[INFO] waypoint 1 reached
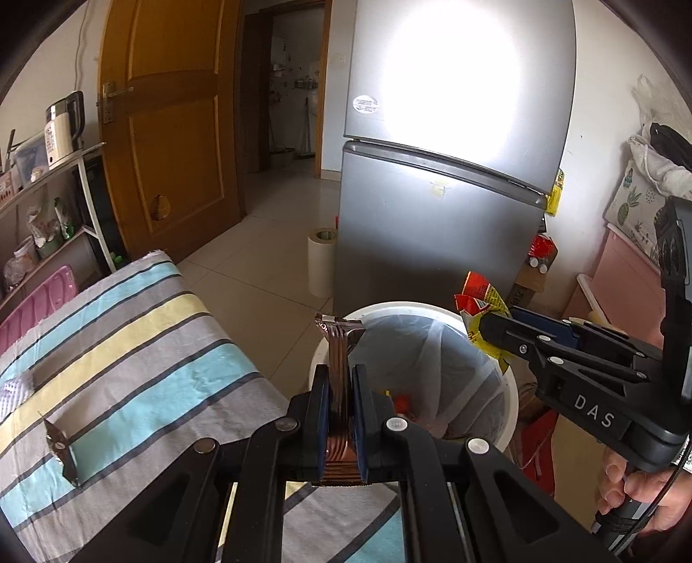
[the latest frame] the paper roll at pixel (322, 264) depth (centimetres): 95.5
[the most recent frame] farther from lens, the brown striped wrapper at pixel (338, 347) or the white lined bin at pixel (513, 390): white lined bin
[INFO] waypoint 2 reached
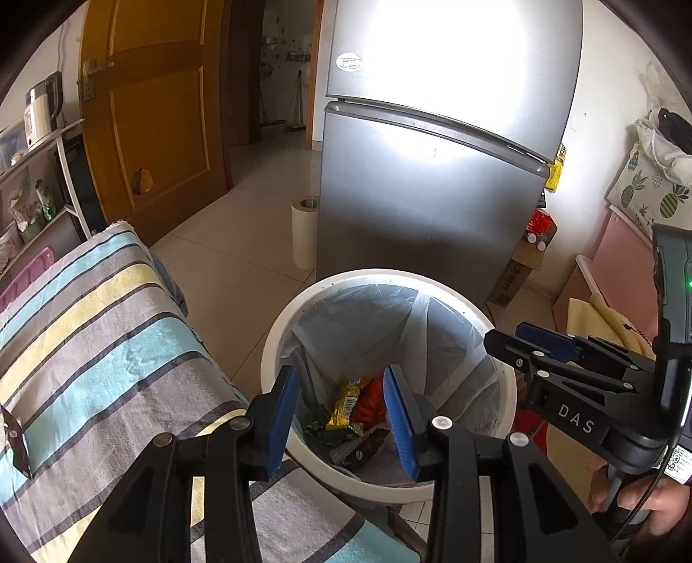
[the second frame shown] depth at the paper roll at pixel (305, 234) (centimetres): 88.2
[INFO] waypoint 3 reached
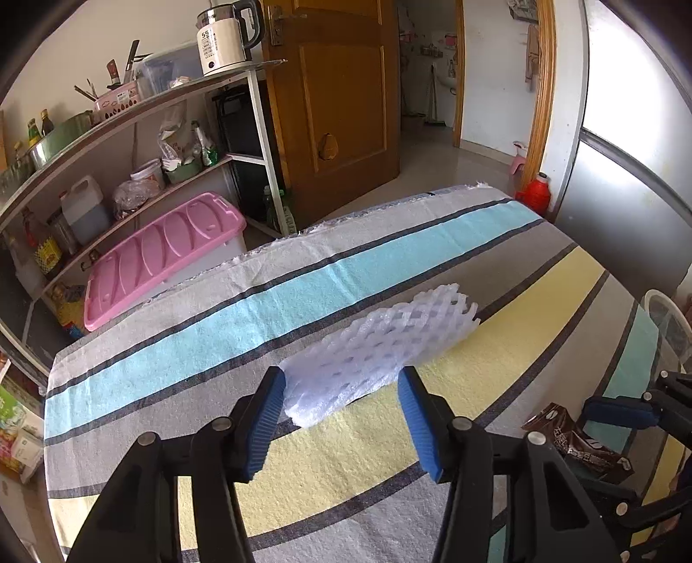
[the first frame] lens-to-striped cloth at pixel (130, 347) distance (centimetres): 21.3
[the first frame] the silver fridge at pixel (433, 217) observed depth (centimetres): 54.3
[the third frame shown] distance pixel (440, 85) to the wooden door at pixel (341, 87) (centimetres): 273.5
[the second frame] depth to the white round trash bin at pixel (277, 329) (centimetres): 23.7
